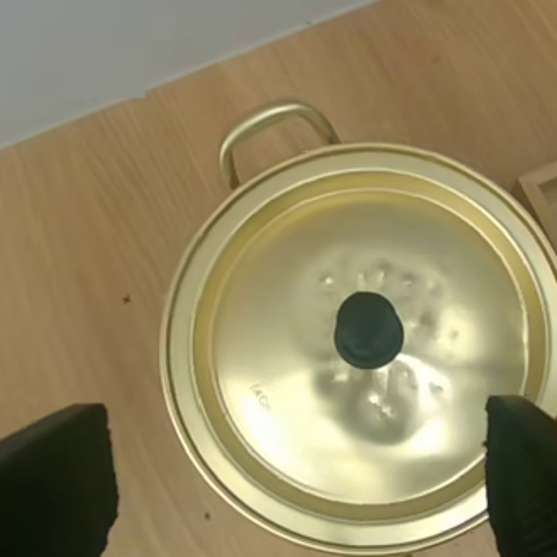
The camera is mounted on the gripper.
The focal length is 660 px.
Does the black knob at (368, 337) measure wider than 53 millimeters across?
No.
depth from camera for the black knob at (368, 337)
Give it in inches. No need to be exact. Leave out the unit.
10
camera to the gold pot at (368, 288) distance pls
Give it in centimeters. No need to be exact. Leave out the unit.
27
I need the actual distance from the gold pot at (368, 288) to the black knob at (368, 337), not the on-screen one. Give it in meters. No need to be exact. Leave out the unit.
0.03
